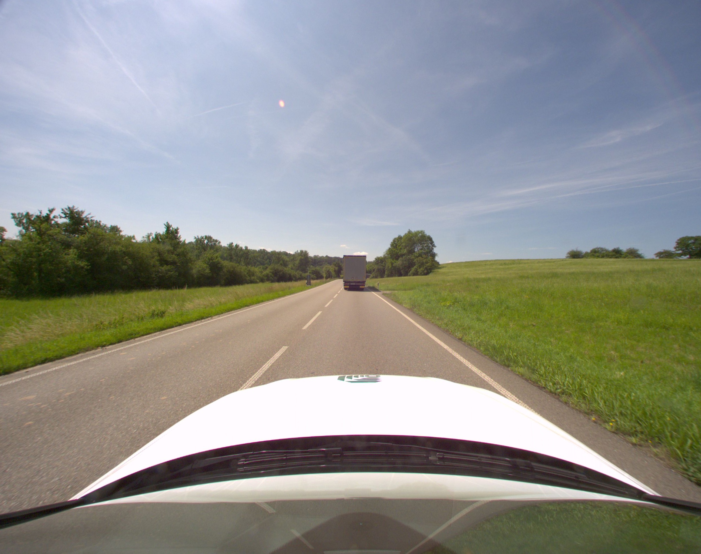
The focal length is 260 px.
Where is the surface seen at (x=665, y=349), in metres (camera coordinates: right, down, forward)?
(6.96, 1.63, 5.90)

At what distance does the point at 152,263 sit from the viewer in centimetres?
3567

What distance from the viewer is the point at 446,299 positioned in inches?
616

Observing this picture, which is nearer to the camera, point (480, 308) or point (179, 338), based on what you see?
point (179, 338)

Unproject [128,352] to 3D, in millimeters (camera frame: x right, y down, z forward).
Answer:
(-4652, 1563, 5380)

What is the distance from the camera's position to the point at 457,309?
11.9 metres

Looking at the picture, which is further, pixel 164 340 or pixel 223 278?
pixel 223 278

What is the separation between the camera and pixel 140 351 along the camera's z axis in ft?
18.5

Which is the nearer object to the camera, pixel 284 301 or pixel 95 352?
pixel 95 352

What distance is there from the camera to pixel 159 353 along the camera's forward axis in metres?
5.37

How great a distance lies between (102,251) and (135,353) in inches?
1338

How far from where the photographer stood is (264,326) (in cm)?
826

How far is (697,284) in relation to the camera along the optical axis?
48.7ft

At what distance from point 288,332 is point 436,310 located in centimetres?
686

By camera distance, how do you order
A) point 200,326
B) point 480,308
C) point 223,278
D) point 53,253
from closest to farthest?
point 200,326, point 480,308, point 53,253, point 223,278

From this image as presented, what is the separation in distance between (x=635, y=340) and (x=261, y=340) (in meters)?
9.39

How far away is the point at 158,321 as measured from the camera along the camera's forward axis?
26.8 feet

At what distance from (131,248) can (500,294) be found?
4289cm

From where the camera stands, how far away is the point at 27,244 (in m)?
22.2

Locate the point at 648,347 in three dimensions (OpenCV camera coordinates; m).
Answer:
(6.81, 1.65, 6.09)

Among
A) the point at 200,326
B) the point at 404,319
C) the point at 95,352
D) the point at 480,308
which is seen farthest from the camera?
the point at 480,308

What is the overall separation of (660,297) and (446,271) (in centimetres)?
6897

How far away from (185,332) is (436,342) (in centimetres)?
685
